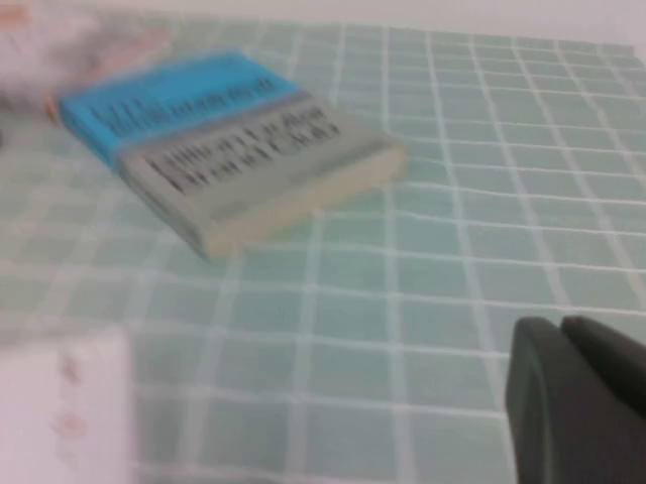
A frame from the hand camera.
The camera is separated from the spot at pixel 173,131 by 48cm.
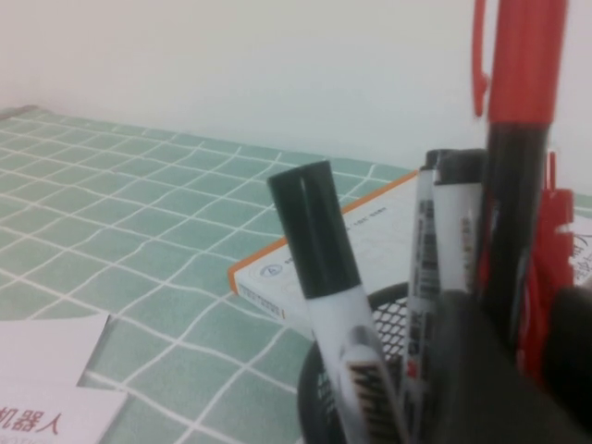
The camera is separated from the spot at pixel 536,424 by 7cm.
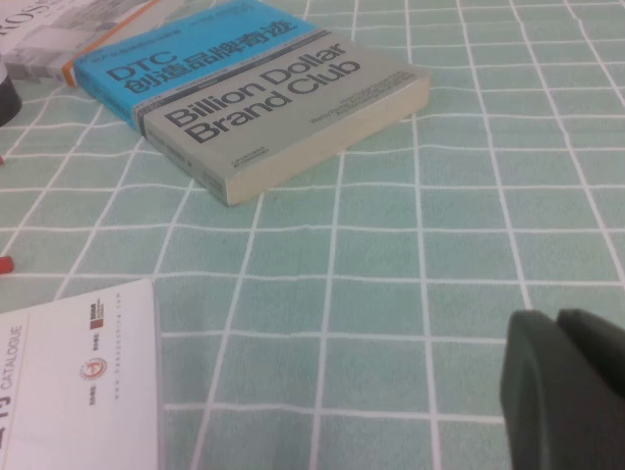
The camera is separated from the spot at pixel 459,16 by 60cm.
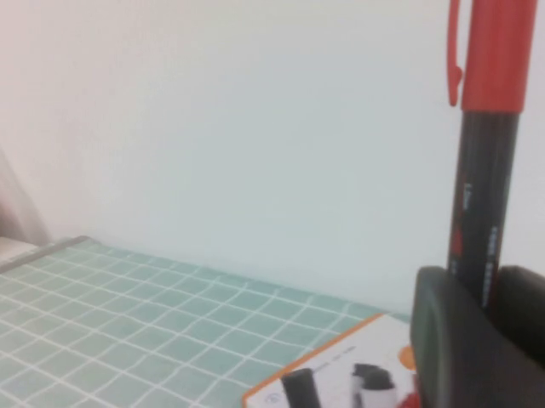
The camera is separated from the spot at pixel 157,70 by 69cm.
